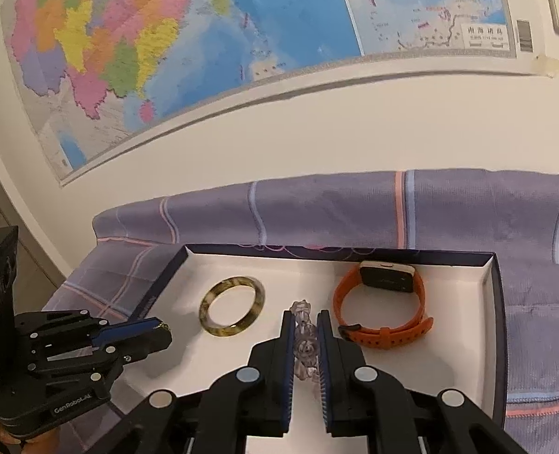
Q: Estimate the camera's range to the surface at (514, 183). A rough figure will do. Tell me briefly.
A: About 7 in.
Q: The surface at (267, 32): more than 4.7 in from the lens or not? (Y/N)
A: Y
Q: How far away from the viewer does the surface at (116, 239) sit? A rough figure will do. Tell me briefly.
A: I'd say 20 in.
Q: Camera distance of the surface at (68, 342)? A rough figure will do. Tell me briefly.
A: 6 in, roughly.
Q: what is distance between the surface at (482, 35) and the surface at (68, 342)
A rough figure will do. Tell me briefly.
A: That's roughly 16 in.
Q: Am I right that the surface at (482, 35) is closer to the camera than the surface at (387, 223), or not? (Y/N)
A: Y
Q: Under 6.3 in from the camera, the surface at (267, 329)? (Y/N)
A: N
